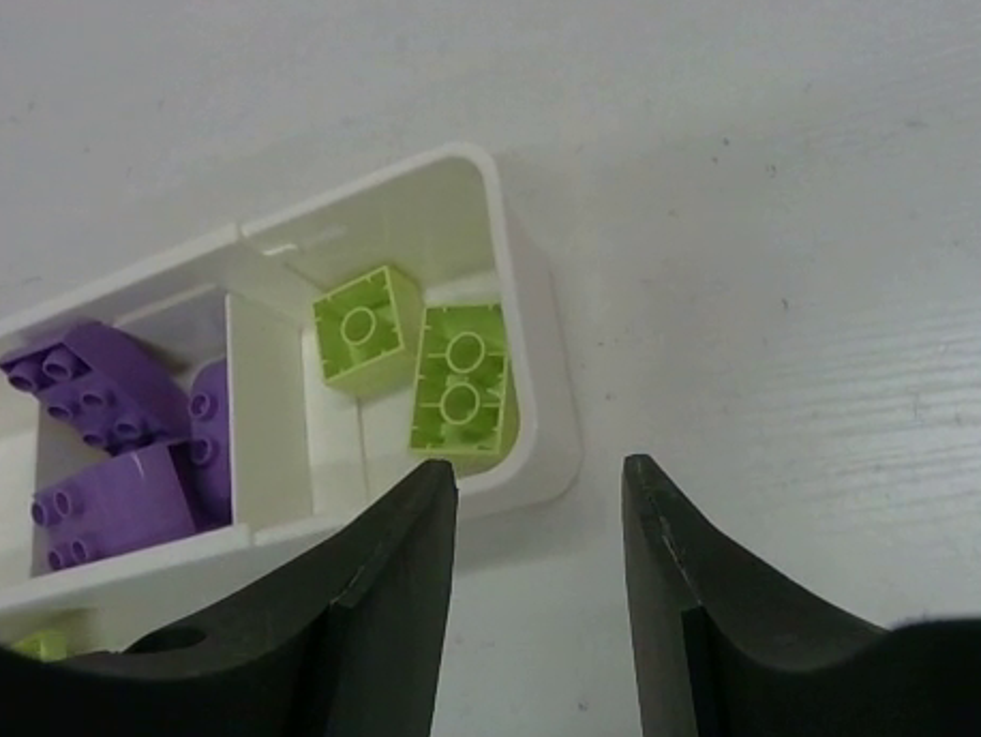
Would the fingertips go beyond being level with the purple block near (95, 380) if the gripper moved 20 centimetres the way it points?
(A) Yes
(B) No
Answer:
A
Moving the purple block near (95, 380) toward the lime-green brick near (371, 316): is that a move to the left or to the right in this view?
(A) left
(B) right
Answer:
B
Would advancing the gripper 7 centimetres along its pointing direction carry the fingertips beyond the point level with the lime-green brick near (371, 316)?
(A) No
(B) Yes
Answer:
A
